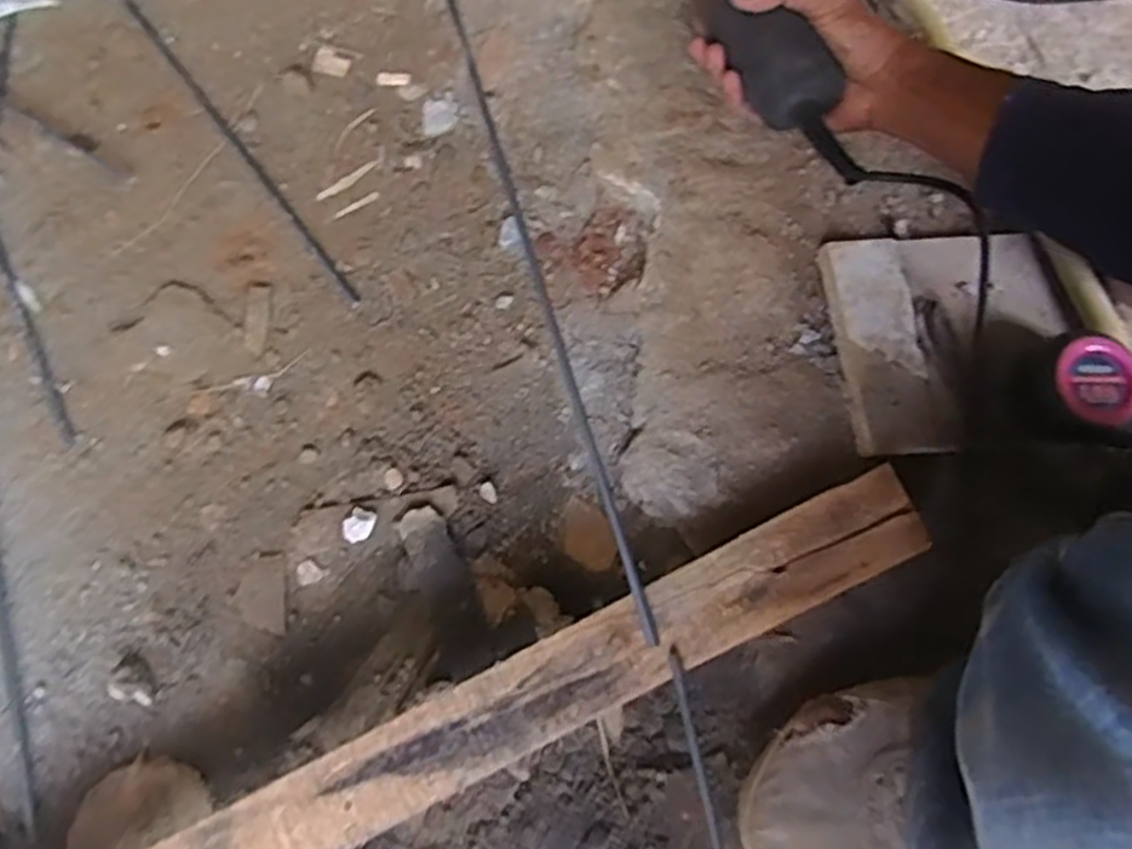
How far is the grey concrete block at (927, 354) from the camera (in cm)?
58.0
